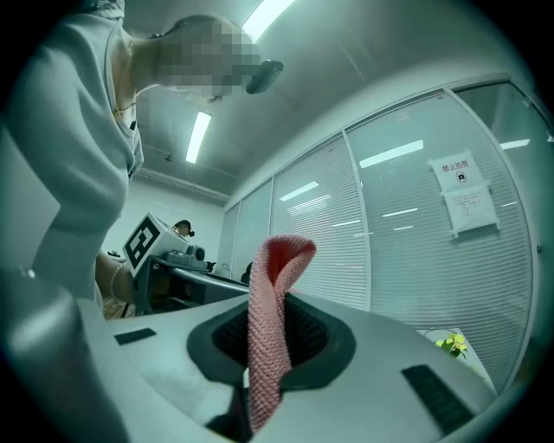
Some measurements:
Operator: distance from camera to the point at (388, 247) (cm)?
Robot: Depth: 62.9 cm.
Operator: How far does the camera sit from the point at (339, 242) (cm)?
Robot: 87.5 cm or so.
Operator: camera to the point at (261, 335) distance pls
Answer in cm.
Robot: Roughly 6.8 cm.
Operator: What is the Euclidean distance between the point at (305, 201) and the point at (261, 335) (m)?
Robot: 1.192 m or so.
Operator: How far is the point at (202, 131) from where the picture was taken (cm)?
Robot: Approximately 145.5 cm.
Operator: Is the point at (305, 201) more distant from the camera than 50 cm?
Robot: Yes
